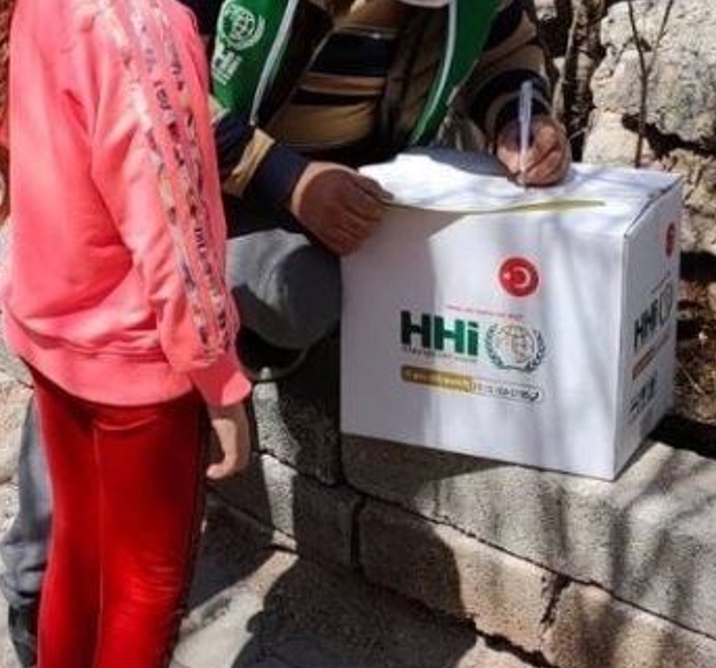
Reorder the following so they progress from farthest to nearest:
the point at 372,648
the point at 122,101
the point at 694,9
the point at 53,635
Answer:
1. the point at 694,9
2. the point at 372,648
3. the point at 53,635
4. the point at 122,101

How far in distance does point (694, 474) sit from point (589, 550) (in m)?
0.23

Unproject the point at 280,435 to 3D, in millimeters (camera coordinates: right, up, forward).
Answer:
(-157, -206, 3351)

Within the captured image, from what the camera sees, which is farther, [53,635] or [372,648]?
[372,648]

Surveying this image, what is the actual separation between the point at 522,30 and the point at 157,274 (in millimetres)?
1221

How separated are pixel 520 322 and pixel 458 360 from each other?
6.1 inches

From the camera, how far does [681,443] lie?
10.9 ft

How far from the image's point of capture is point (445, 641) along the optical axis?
10.6ft

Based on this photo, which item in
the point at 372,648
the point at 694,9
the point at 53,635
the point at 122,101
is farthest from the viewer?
the point at 694,9

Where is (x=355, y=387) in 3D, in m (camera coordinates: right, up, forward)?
(0.00, -0.10, 3.00)

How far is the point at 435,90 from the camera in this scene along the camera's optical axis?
3017 millimetres

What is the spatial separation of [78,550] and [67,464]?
0.52ft

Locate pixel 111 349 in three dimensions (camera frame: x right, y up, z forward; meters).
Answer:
(-0.35, -0.02, 2.32)

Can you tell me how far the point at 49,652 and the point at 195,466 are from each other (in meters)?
0.42

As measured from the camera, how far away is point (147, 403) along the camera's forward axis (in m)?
2.34

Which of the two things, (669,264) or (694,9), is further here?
(694,9)

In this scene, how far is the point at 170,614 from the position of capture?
8.35 feet

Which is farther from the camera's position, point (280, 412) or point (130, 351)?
point (280, 412)

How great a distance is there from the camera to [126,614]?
252 centimetres

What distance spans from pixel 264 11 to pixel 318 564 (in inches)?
48.2

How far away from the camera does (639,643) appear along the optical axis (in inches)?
114

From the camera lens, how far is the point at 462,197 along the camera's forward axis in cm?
278

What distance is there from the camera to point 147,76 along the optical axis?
212cm
